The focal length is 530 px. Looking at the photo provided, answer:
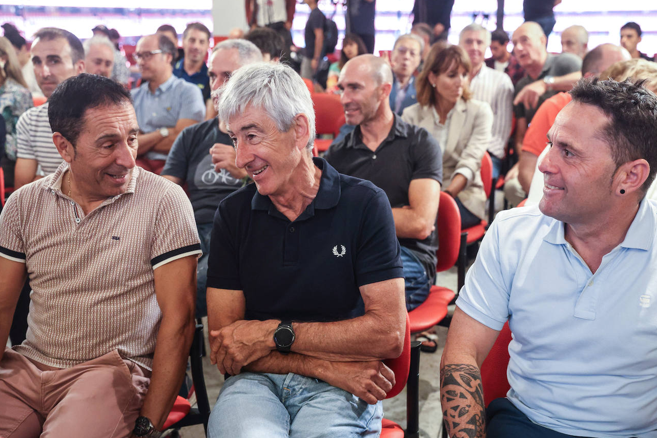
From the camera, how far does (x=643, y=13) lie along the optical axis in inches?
270

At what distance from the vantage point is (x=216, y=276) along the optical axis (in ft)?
5.05

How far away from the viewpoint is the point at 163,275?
1536 millimetres

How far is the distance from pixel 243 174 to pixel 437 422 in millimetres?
1435

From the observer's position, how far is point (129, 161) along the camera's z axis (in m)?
1.60

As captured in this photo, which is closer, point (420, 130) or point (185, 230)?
point (185, 230)

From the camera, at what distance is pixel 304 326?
144cm

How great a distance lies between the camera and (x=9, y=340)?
2677 mm

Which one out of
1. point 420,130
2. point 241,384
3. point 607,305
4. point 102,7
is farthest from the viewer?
point 102,7

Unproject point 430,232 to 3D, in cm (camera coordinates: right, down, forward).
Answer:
(45, 6, 236)

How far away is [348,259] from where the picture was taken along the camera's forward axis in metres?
1.50

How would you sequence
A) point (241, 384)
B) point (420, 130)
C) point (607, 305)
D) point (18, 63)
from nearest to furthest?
1. point (607, 305)
2. point (241, 384)
3. point (420, 130)
4. point (18, 63)

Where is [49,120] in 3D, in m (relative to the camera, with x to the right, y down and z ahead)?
(-0.83, -0.29, 1.58)

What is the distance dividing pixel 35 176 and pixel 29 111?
0.35m

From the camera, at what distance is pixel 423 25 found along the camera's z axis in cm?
643

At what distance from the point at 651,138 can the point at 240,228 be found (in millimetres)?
1099

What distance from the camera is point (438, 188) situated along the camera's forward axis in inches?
94.5

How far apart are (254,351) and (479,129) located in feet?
7.98

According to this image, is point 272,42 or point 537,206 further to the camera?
point 272,42

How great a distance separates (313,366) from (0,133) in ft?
6.42

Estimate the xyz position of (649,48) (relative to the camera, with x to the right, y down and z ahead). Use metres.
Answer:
(4.24, -2.25, 6.96)

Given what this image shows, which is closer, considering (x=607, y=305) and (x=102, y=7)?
(x=607, y=305)

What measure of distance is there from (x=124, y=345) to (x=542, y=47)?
14.0 feet
